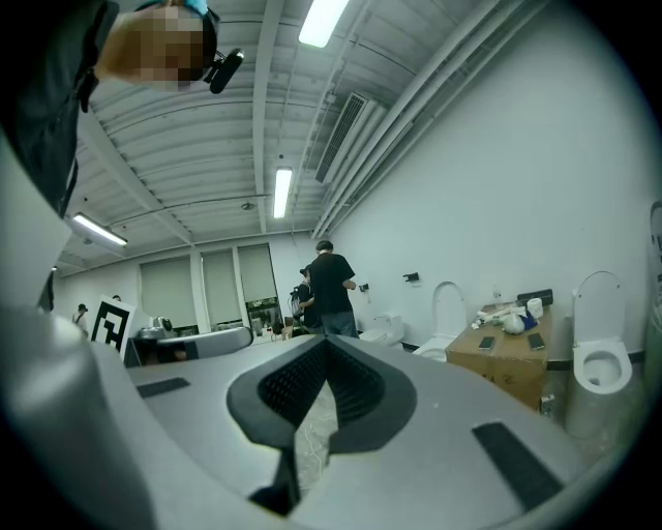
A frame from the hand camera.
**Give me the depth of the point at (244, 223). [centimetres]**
329.4 cm

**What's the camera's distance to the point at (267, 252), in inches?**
150.9 in

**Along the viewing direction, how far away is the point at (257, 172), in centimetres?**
176.9 cm

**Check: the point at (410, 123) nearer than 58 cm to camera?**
no

